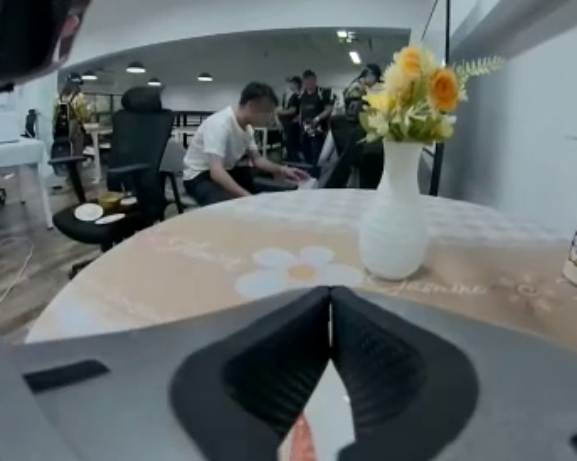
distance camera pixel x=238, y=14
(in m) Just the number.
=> 2.67
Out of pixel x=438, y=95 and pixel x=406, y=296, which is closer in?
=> pixel x=438, y=95
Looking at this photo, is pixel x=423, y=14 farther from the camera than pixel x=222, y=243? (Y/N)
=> Y
